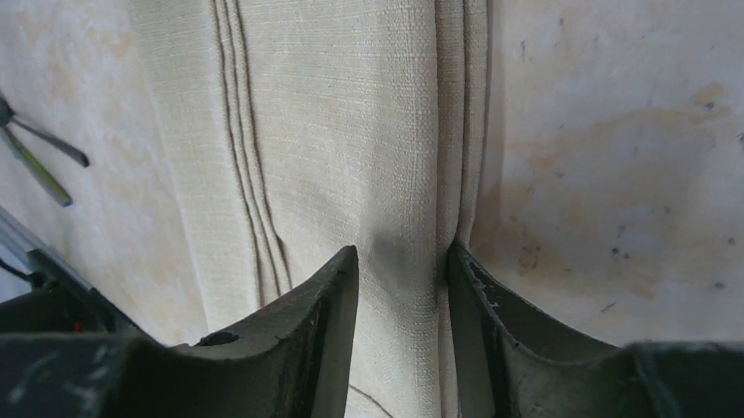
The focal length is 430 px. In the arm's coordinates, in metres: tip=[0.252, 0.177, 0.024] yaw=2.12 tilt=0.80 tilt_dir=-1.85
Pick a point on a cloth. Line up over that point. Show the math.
Cloth: pixel (313, 49)
Going straight down, the gripper lands at: (403, 253)
Offset right in the picture: about -0.044 m
Offset up in the picture: about 0.067 m
Picture right, in the arm's axes = (cos(yaw), sin(yaw)) = (cos(2.12), sin(2.12)) = (-0.522, 0.853)
Picture up, in the arm's axes = (-sin(yaw), cos(yaw)) = (-0.853, -0.522)
Move = offset right * picture right + offset up * picture up = -0.044 * (-0.522, 0.853) + 0.067 * (-0.853, -0.522) = (-0.034, -0.073) m
Target = tip + move = (0.252, 0.177) + (-0.034, -0.073) = (0.218, 0.104) m
Distance to move = sqrt((-0.034)^2 + (-0.073)^2) = 0.081 m
Already lined up (within 0.02 m)? 0.081 >= 0.02, so no
